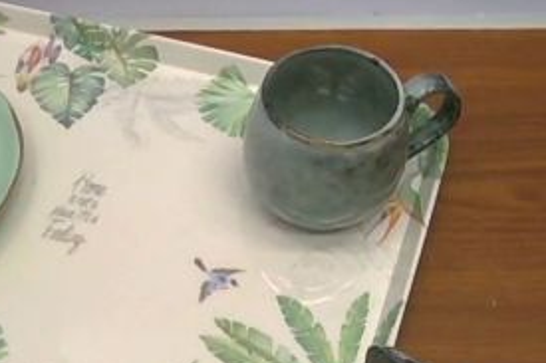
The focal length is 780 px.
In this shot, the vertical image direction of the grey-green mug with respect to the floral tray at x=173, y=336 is up.
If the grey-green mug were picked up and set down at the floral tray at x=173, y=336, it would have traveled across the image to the left.
